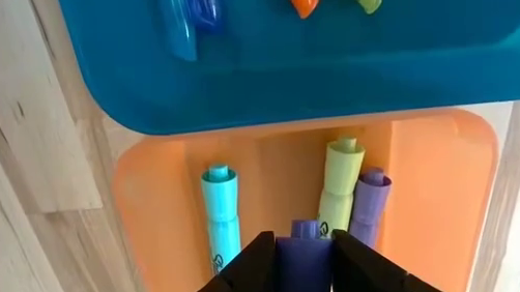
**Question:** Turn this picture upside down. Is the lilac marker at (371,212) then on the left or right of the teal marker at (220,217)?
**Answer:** left

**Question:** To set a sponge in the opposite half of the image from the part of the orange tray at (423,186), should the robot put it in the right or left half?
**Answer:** left

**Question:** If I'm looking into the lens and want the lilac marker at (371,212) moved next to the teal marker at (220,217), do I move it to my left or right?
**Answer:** right

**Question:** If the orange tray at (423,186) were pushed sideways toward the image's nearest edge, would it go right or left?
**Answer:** right

